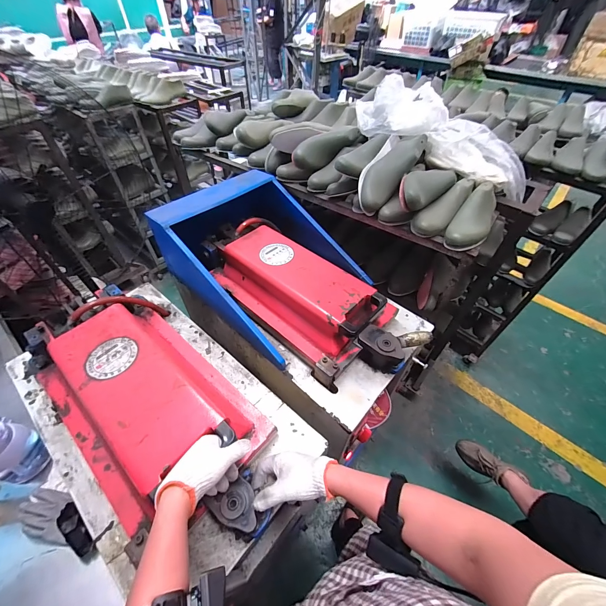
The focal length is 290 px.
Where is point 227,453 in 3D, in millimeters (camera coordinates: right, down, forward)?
(-120, 241, 462)

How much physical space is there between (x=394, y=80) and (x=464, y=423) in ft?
5.106

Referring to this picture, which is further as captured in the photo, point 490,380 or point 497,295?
point 490,380

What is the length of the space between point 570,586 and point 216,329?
33.54 inches

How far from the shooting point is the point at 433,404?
5.037 feet

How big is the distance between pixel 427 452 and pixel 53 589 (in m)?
1.386

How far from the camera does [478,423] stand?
1.532 m

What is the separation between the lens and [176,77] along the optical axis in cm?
165.7

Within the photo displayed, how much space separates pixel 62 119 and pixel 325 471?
7.603ft

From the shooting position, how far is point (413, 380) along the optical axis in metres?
1.502

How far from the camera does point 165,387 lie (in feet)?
1.779

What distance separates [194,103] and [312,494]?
2005mm

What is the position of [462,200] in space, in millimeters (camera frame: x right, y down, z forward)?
(432, -278, 783)

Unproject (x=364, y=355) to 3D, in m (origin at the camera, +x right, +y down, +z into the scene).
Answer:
(0.157, 0.135, 0.744)

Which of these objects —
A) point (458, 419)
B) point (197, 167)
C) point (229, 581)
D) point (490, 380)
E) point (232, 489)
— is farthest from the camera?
point (197, 167)

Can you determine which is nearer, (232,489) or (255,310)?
(232,489)

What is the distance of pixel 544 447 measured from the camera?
1.442m

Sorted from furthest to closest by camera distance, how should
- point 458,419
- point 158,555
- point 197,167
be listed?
1. point 197,167
2. point 458,419
3. point 158,555

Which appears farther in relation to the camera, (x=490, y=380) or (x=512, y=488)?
(x=490, y=380)

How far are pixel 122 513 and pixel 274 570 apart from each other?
873mm

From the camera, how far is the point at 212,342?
774 millimetres

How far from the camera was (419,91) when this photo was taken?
824 millimetres

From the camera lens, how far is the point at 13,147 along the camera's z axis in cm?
137.3
